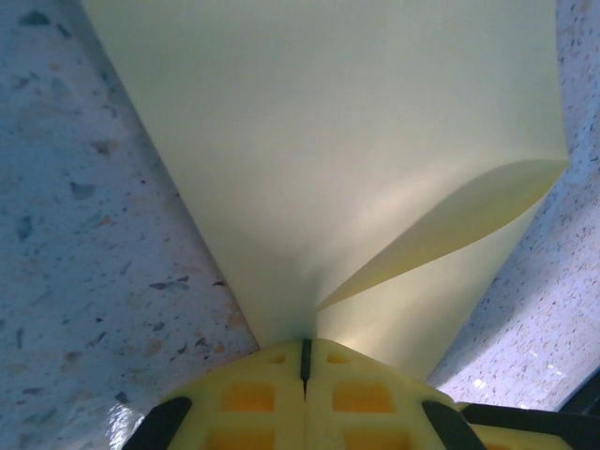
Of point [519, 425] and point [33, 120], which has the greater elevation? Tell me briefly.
Point [519, 425] is higher.
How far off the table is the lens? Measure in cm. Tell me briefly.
It's 5.9 cm up.
